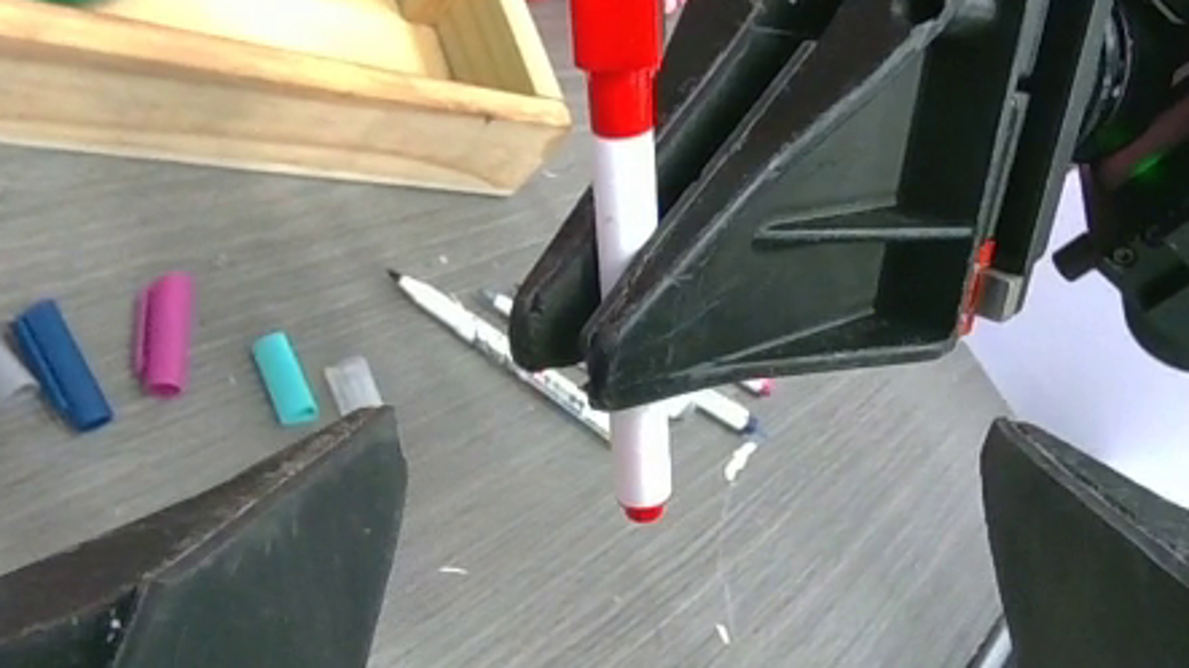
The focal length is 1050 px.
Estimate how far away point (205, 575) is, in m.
0.091
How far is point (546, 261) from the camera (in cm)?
16.1
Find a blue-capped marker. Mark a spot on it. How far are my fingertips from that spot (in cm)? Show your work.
Where the fingertips would meet: at (691, 437), depth ≈ 14.9 cm
Blue-capped marker: at (46, 342), depth ≈ 30.4 cm
Ahead = object depth - fingertip depth = 30.4 - 14.9 = 15.5 cm
Right of the fingertips ≈ -19.0 cm
Down from the fingertips ≈ -1.0 cm
Total distance = √(ahead² + right² + down²) = √(15.5² + (-19.0)² + (-1.0)²) = 24.5 cm
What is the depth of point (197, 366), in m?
0.342
